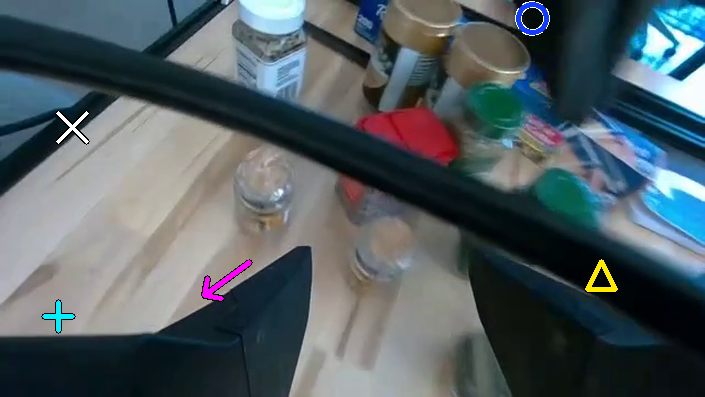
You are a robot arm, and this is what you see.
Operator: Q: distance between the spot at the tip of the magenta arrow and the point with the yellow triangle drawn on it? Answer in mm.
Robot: about 239 mm
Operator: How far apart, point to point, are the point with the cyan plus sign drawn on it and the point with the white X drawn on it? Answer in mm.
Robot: about 149 mm
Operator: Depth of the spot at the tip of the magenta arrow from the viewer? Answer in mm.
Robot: about 236 mm
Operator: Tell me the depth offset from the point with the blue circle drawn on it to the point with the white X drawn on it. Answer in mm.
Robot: about 139 mm
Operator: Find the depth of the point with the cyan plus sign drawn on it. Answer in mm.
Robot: about 210 mm
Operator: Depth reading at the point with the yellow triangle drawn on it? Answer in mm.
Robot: about 46 mm
